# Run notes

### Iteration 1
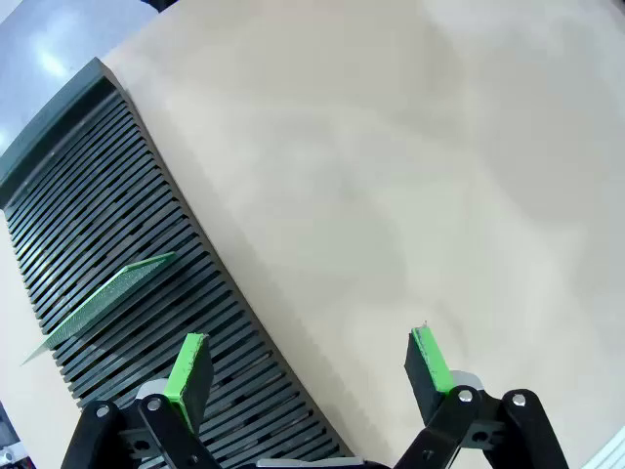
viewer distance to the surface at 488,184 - 24.1 cm.
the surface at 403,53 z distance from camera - 26.1 cm.
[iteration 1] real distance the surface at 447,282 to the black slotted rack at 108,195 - 26.4 cm.

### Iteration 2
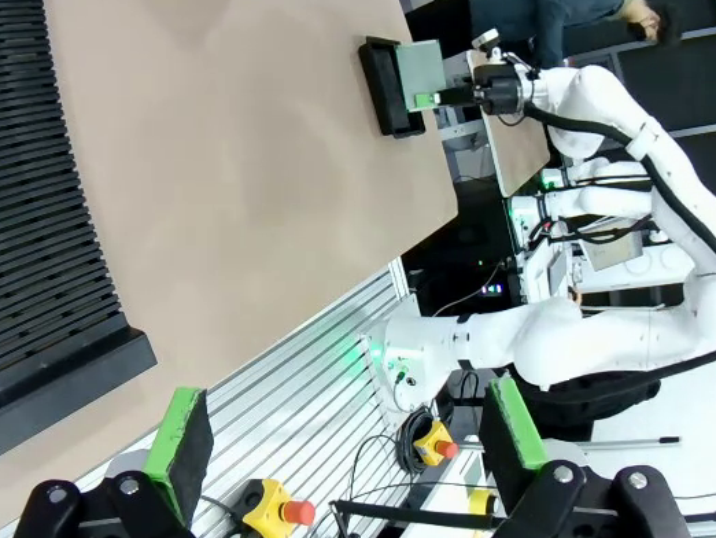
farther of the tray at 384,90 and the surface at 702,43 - The surface at 702,43.
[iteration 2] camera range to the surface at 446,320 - 100.3 cm.

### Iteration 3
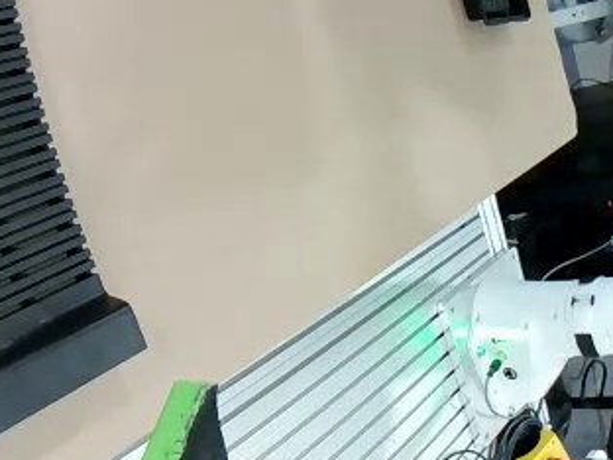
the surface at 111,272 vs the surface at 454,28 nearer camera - The surface at 111,272.
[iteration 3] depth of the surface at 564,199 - 211.9 cm.
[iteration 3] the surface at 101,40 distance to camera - 45.9 cm.
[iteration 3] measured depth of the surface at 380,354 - 87.4 cm.
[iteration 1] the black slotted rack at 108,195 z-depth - 24.7 cm.
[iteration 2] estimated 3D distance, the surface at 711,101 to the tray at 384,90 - 437.5 cm.
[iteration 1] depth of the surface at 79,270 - 24.0 cm.
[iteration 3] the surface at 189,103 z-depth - 51.2 cm.
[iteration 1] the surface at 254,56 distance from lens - 27.3 cm.
